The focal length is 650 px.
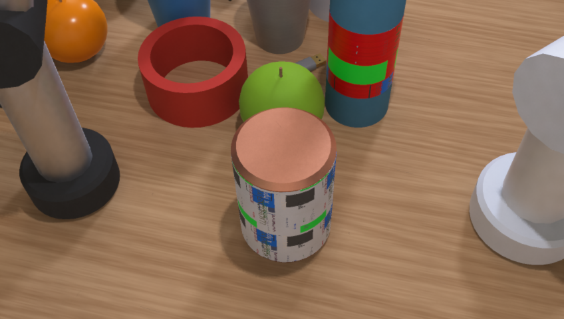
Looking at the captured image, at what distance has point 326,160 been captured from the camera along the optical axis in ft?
1.443

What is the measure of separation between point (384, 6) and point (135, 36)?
300 mm

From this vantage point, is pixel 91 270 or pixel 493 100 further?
pixel 493 100

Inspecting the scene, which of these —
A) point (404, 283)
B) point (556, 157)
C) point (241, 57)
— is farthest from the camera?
point (241, 57)

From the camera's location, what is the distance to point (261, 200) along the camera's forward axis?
0.446 metres

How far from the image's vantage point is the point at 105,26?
2.090 ft

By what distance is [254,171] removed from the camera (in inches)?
17.15

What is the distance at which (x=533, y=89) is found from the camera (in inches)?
15.81

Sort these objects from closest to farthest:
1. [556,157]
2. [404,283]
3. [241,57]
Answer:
1. [556,157]
2. [404,283]
3. [241,57]

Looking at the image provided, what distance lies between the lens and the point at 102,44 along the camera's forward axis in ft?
2.102

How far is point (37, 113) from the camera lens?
459 mm

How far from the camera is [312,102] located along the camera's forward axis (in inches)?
21.41

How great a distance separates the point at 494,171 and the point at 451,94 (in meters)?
0.122

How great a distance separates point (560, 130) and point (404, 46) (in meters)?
0.282

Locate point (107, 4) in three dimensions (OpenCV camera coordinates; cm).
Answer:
(-19.1, -16.9, 70.7)

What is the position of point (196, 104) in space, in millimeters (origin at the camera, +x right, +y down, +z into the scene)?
(-76, -49, 575)

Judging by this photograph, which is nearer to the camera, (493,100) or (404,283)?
(404,283)

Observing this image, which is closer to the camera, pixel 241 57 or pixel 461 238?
pixel 461 238

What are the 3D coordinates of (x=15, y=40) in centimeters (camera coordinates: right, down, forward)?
(-16.1, -7.2, 39.2)

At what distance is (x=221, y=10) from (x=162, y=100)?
16.5 cm

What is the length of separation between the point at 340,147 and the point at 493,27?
8.99 inches

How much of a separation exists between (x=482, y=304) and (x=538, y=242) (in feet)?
0.204

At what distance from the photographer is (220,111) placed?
0.594 m
